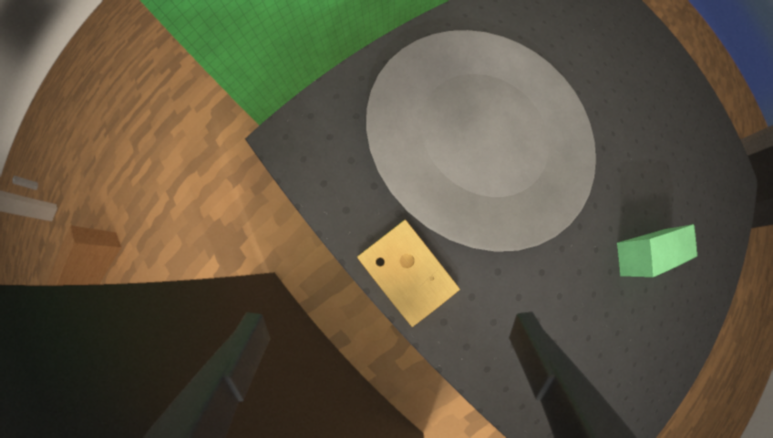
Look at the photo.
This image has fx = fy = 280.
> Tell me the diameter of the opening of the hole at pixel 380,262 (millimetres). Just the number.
9
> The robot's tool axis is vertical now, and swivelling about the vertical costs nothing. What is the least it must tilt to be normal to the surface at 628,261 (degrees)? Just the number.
90
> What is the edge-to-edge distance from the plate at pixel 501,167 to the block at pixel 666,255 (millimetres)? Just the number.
81
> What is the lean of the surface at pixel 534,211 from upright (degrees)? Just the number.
67
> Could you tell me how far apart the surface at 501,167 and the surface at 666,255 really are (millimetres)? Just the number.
226
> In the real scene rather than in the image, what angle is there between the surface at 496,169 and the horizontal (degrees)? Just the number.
0
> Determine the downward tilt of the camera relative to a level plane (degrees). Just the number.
82
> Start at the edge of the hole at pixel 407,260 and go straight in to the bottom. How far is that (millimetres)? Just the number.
11
